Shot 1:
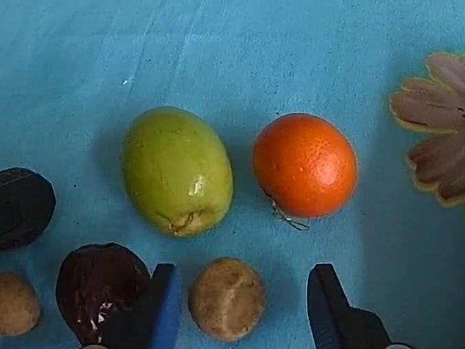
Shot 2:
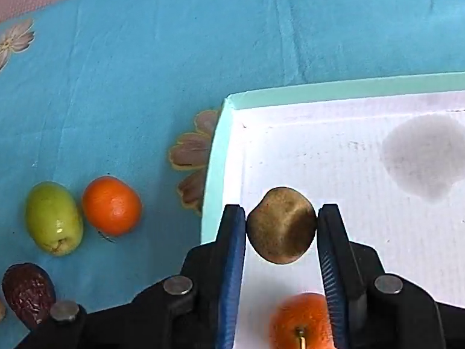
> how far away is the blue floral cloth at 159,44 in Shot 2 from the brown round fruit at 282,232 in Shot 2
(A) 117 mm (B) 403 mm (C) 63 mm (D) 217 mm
(D)
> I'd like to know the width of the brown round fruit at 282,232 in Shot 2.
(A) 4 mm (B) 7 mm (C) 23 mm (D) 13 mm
(C)
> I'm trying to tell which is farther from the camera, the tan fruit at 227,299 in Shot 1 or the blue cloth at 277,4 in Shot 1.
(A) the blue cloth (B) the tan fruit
(A)
